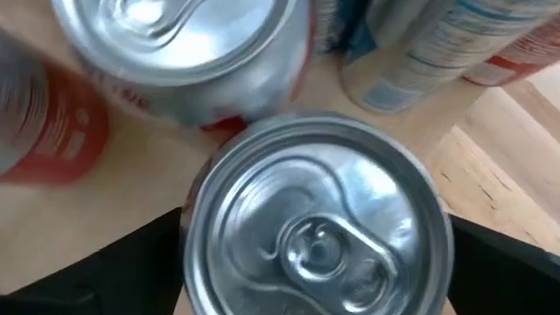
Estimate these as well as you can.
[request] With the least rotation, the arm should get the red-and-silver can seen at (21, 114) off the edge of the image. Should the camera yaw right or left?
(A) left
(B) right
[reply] (B) right
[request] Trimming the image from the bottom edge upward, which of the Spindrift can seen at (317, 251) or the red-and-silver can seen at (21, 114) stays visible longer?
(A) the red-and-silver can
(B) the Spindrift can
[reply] (A) the red-and-silver can
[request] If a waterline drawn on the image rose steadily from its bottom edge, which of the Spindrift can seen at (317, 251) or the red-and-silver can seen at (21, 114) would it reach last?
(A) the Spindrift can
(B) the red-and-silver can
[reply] (B) the red-and-silver can
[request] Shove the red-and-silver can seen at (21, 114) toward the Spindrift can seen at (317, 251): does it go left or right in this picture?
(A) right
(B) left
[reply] (A) right
